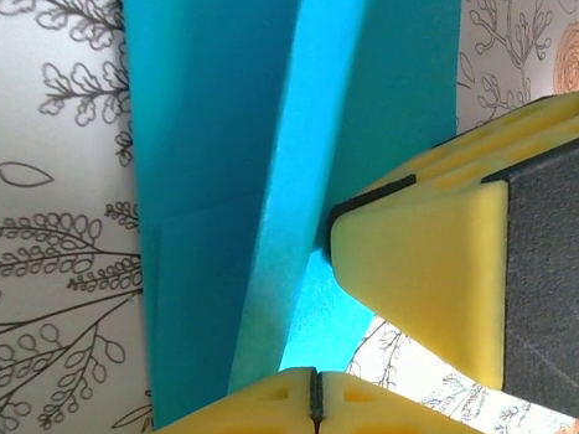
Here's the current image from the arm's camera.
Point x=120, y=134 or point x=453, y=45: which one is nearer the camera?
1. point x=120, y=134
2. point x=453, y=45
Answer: 1
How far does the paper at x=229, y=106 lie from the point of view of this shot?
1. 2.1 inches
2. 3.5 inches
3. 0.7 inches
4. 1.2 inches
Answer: 2
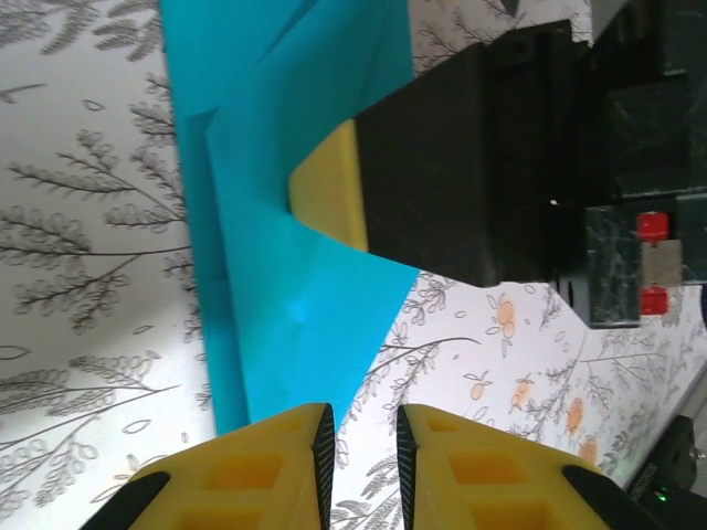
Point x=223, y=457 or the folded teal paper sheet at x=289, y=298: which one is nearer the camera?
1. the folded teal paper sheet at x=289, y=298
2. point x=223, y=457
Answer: 2
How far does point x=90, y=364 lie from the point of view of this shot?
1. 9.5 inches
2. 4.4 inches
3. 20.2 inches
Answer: 2
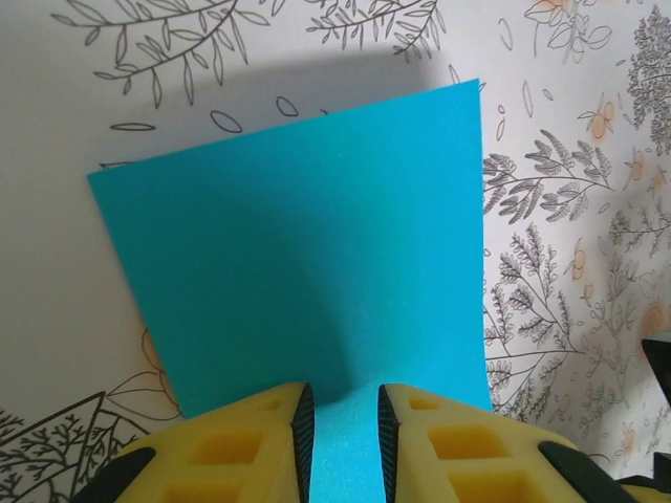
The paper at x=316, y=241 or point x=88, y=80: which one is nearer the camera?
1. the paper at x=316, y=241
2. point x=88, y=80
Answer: 2
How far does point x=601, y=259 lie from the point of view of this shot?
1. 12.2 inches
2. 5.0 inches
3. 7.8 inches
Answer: 3
